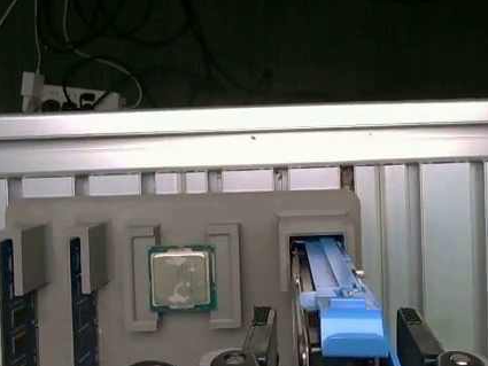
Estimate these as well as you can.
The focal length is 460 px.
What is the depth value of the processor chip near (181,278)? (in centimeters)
25.3 centimeters
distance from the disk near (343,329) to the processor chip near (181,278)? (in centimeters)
15.5 centimeters
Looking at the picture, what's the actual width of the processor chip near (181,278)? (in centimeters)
3.6 centimeters
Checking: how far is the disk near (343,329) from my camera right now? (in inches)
4.8 inches
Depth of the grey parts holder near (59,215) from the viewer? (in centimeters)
26.3 centimeters
